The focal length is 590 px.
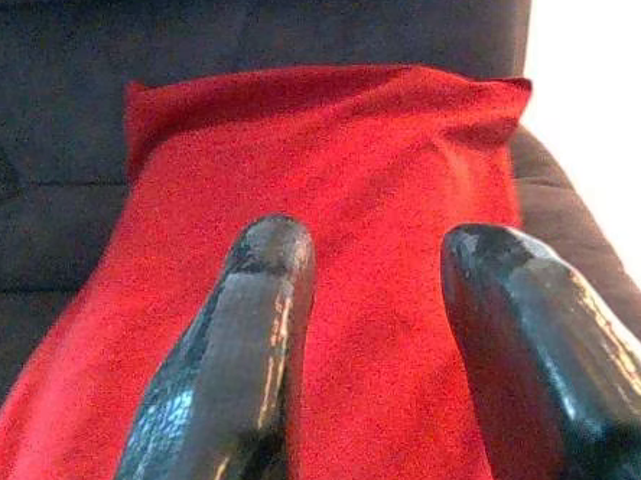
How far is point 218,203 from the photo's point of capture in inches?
17.42

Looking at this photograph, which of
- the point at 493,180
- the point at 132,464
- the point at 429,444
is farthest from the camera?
the point at 493,180

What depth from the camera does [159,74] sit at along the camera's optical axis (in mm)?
537

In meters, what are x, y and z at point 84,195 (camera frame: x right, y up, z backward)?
(-0.238, 0.045, -0.577)

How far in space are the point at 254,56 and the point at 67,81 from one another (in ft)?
0.615

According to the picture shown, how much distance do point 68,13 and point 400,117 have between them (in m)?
0.334

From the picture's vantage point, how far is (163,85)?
1.764 ft

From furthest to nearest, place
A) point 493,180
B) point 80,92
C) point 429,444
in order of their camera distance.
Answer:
point 80,92
point 493,180
point 429,444

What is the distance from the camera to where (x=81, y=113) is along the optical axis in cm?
55.5

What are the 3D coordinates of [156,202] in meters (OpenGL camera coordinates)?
(-0.134, 0.031, -0.471)

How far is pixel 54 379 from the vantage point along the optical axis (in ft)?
1.218

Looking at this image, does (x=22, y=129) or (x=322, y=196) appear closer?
(x=322, y=196)

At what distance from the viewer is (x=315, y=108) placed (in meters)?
0.494

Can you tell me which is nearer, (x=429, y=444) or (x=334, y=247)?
(x=429, y=444)

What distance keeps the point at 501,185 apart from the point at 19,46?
18.47 inches

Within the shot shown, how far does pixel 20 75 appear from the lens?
556 mm

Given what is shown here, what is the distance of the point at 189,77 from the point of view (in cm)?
53.4

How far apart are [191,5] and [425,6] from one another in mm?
214

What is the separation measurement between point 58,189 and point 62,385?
281mm

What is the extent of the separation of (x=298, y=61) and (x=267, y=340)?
0.491 m

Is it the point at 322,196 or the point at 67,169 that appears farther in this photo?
the point at 67,169

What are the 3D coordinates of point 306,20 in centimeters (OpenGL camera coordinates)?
(-1.3, 19.9, -51.9)

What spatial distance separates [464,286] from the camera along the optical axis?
0.089 meters
